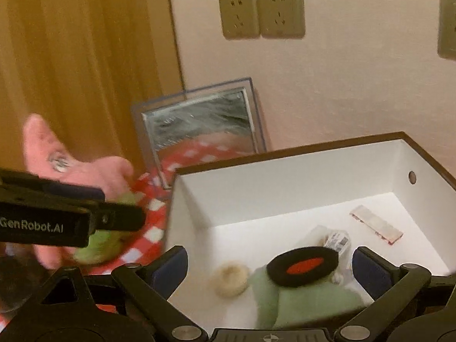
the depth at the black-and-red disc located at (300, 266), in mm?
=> Close to 314 mm.
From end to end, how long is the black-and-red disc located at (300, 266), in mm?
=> 83 mm end to end.
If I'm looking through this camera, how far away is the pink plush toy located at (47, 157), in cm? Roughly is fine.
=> Looks like 34 cm.
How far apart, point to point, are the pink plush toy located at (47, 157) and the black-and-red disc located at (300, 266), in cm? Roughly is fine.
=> I'd say 39 cm.
